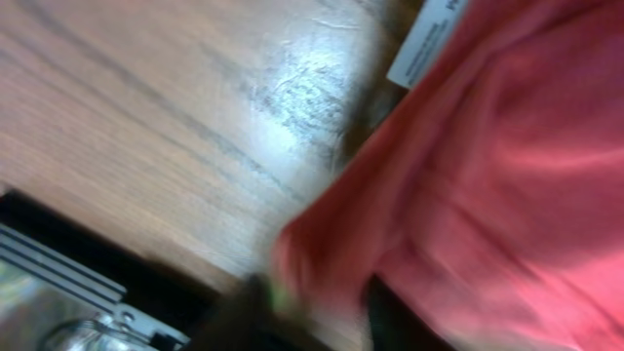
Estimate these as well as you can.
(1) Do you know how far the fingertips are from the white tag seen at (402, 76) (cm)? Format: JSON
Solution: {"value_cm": 7.5}
